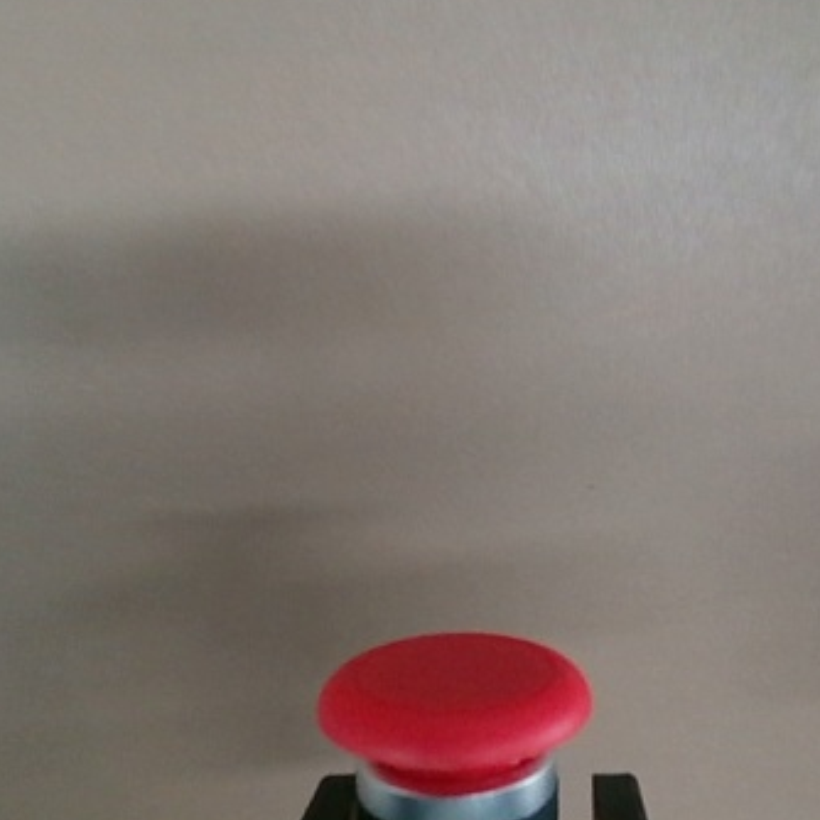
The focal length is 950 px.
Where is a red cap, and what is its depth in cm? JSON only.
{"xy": [450, 713], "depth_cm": 12.8}
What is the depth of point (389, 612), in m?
0.278
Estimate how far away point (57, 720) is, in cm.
27.9
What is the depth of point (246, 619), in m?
0.276
